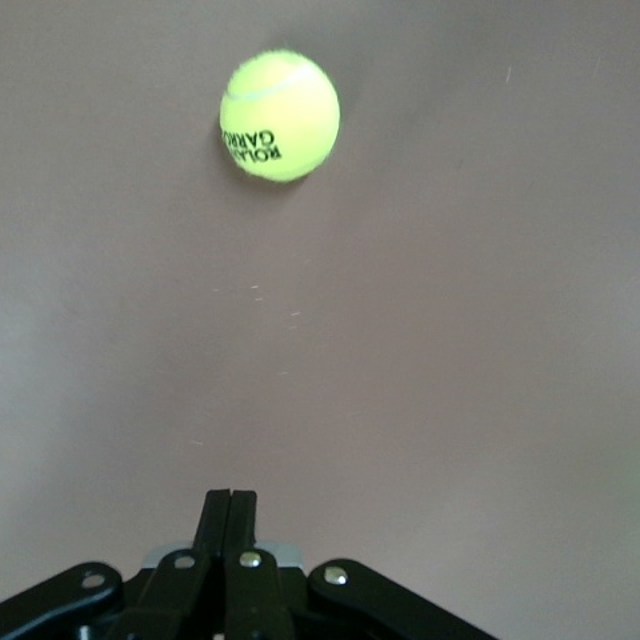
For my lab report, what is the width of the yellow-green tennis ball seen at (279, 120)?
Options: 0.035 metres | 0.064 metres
0.064 metres

